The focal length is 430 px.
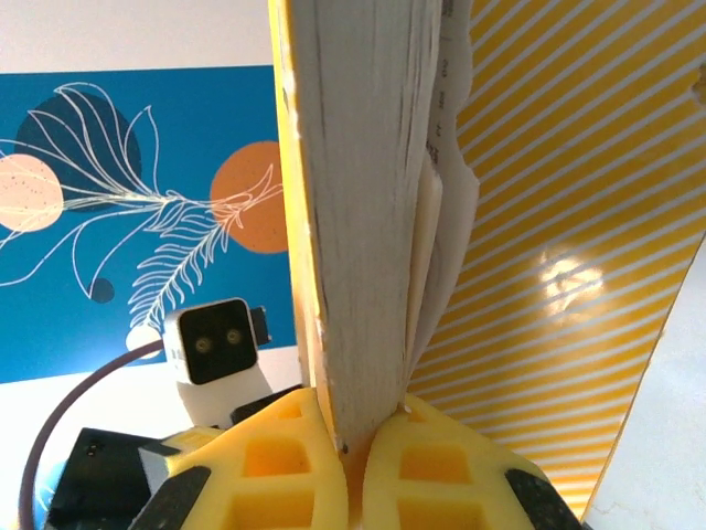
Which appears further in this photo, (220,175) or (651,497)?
(220,175)

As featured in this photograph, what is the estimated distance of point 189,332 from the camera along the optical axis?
0.230m

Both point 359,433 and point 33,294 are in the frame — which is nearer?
point 359,433

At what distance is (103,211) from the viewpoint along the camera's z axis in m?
0.595

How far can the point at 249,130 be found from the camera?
0.613 metres

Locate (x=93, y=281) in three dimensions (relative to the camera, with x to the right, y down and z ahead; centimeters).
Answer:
(-36.0, 2.5, 60.3)

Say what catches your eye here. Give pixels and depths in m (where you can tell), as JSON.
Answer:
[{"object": "white page block", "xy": [363, 221], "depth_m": 0.060}, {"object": "striped yellow cover", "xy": [552, 221]}]

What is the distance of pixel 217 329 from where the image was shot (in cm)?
24.0

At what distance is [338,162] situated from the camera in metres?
0.054

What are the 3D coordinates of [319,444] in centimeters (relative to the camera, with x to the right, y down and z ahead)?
(-0.5, 2.9, 7.0)

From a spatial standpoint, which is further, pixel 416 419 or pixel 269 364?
pixel 269 364

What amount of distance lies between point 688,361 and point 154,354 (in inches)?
24.14

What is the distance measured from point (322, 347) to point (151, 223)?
24.16 inches

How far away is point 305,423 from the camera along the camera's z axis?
0.251 feet

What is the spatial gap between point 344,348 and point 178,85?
63.2 cm

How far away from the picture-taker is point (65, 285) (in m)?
0.598

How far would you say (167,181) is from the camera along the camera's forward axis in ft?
1.982

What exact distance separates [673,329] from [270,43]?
579mm
